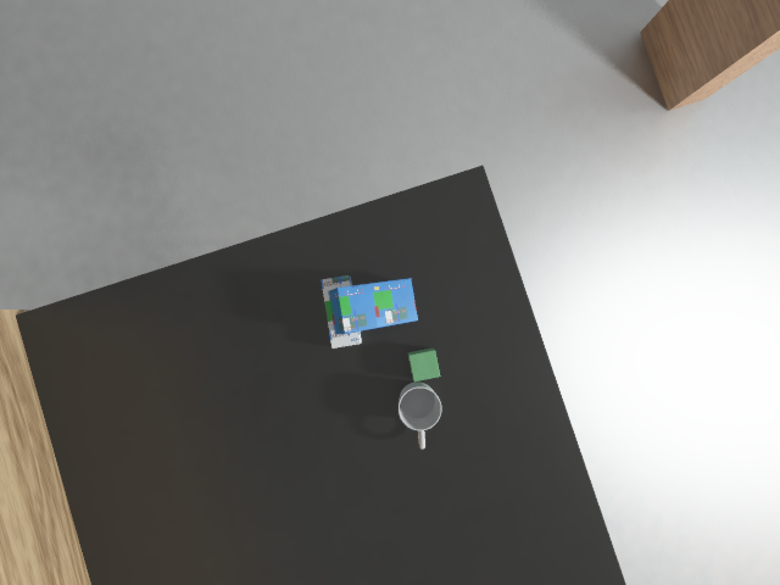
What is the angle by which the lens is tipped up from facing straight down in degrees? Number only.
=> 3
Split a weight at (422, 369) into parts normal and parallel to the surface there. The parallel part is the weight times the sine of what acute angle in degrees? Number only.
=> 0
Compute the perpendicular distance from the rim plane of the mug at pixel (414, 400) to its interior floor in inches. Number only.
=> 2.7
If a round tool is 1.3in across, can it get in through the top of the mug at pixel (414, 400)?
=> yes
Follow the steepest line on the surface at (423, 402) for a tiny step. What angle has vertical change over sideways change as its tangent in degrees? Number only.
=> 0
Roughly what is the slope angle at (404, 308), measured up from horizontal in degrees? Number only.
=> 27
